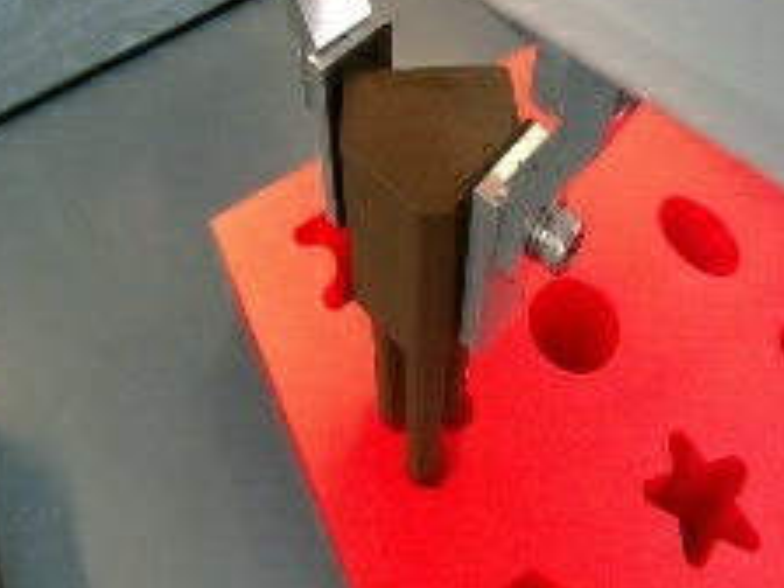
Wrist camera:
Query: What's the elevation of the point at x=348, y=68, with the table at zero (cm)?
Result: Approximately 14.7 cm.
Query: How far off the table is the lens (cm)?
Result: Approximately 22.7 cm.
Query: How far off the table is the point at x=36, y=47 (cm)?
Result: Approximately 1.9 cm.
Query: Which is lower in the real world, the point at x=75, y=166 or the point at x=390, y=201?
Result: The point at x=75, y=166.
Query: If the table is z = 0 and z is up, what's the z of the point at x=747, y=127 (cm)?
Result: Approximately 18.4 cm.
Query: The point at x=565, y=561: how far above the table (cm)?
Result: Approximately 4.9 cm.
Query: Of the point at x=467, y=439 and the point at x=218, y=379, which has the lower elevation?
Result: The point at x=218, y=379.
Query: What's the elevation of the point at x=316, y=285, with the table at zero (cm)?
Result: Approximately 4.9 cm.
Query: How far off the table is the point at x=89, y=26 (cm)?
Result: Approximately 1.8 cm.
